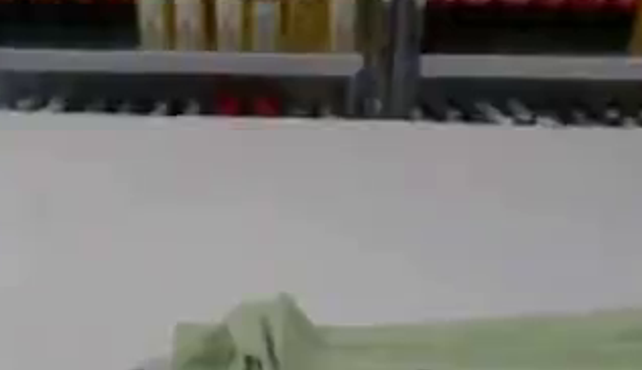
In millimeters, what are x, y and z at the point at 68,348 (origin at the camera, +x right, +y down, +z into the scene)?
(-110, 71, 278)

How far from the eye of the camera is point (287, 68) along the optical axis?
130.7cm

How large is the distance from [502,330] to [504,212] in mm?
161

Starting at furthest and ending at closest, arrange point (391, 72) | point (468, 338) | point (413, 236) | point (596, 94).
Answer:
point (596, 94) → point (391, 72) → point (413, 236) → point (468, 338)

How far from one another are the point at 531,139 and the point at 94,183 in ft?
1.234

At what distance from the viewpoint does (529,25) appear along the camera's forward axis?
54.13 inches

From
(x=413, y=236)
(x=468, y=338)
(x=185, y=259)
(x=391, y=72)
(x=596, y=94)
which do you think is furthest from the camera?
(x=596, y=94)

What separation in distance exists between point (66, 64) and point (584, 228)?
3.529ft

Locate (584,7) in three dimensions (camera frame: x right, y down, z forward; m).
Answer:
(0.496, -0.338, 1.362)

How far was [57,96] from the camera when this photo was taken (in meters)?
1.455

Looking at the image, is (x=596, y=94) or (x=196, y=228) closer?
(x=196, y=228)

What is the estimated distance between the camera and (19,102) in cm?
139.0

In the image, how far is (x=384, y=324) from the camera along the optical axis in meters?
0.312

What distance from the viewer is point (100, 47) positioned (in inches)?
49.45

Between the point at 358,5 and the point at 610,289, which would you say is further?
the point at 358,5

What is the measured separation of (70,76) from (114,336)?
133.6 cm

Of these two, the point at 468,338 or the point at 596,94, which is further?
the point at 596,94

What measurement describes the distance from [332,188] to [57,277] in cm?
20.8

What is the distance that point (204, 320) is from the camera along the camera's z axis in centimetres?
30.6

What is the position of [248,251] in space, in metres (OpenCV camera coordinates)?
(-0.042, 0.037, 0.377)

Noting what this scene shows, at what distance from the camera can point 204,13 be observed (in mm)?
1284

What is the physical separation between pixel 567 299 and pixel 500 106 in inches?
49.77

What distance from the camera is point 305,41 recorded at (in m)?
1.322
